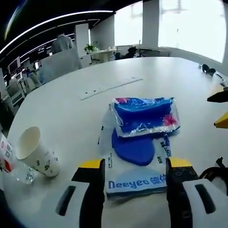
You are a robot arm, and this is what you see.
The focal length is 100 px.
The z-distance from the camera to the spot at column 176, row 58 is 115.6 cm.
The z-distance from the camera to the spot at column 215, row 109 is 21.7 cm.
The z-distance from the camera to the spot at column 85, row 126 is 23.9 cm.
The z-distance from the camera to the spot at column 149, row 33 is 203.1 cm.
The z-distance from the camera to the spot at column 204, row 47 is 106.4 cm.
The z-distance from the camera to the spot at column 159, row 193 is 10.4 cm.
